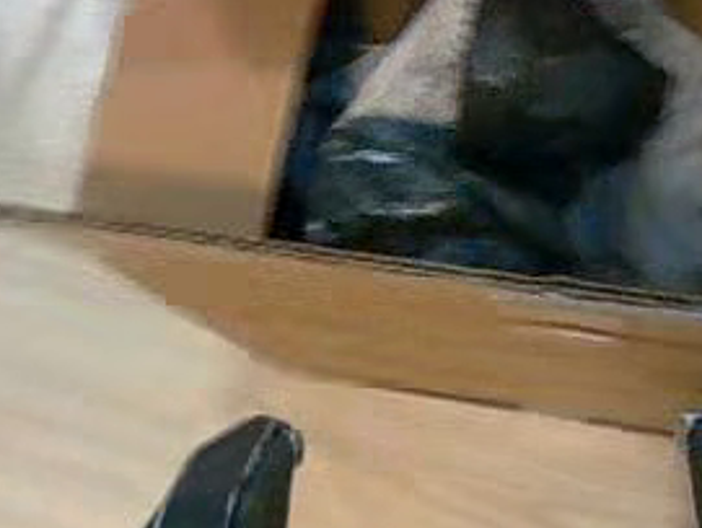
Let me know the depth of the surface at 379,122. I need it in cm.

52 centimetres

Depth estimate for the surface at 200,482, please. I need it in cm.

9 centimetres

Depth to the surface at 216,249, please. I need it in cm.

36 centimetres

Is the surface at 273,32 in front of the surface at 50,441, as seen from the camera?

yes

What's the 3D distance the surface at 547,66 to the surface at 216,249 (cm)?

19 centimetres

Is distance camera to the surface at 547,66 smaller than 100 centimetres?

yes

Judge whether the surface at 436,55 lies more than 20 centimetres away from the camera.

yes

